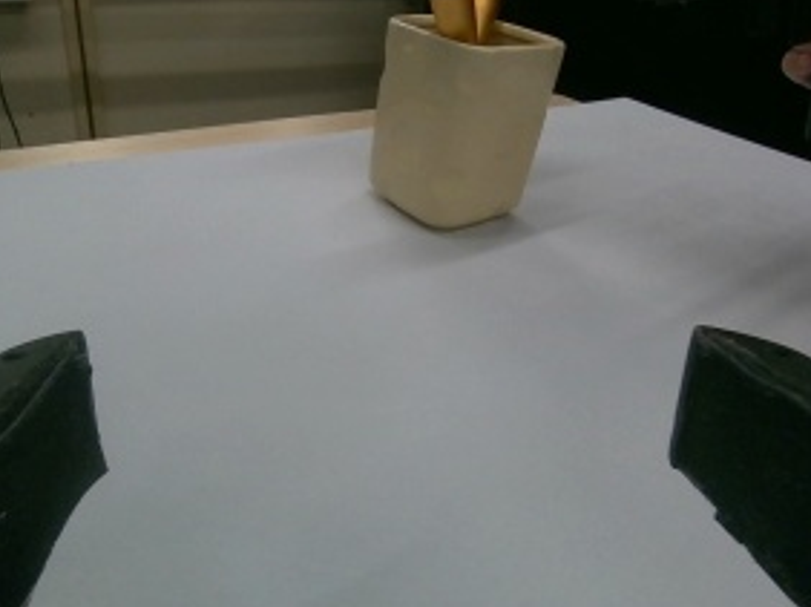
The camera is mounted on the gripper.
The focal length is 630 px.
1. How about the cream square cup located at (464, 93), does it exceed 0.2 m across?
Nope
